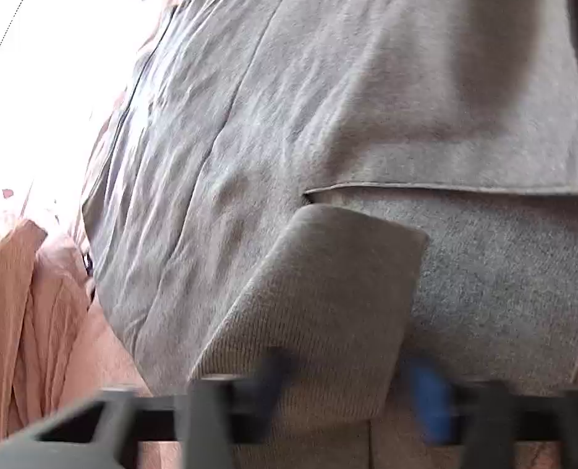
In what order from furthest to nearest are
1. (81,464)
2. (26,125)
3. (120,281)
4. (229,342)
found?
(26,125) → (120,281) → (229,342) → (81,464)

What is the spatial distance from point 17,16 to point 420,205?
9.128 feet

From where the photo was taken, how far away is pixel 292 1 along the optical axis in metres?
0.352

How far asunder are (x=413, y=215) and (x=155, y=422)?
12.7cm

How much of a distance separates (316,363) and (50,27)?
9.256 feet

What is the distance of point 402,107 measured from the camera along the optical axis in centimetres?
19.4

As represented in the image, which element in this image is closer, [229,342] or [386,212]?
[229,342]

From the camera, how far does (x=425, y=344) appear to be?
0.157 m

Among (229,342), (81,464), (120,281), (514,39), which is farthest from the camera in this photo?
(120,281)

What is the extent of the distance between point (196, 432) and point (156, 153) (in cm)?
45.8

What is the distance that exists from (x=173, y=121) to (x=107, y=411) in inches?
16.95

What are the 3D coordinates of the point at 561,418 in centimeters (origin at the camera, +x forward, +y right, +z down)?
(7.3, 5.2, 3.6)

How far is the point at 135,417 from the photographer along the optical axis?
0.086 meters

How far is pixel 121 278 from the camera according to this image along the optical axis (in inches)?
19.83

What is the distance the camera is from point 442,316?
0.155 meters

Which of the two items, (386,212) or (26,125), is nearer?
(386,212)

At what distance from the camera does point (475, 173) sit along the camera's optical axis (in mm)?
160

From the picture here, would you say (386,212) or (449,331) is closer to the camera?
(449,331)

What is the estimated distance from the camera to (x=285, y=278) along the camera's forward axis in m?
0.135

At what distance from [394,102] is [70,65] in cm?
269.6

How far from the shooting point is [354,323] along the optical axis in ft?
0.450

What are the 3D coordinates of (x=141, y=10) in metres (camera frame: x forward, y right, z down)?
(0.839, -0.316, -0.459)

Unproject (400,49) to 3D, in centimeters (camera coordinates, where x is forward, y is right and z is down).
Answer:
(20.3, 5.1, -8.9)
